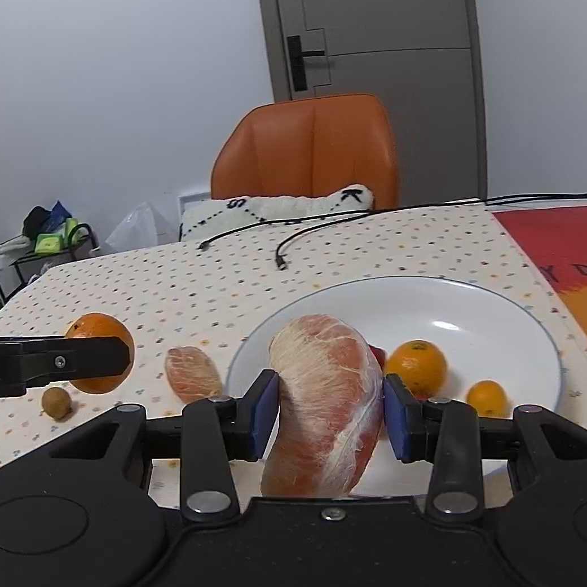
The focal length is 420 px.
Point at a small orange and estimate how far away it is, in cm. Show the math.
Location: (416, 361)
Edge pixels: (396, 348), (443, 385)
Apparent size = sqrt((443 - 396)^2 + (385 - 348)^2) = 60 px
True size ≈ 3.7 cm
Distance = focal length * true size / apparent size = 420 * 3.7 / 60 = 25.9 cm
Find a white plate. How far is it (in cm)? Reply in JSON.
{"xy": [485, 336], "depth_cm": 28.3}
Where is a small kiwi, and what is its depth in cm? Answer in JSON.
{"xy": [56, 400], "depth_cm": 27.6}
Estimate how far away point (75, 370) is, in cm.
14.8
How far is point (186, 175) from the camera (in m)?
1.739
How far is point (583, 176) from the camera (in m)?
0.990
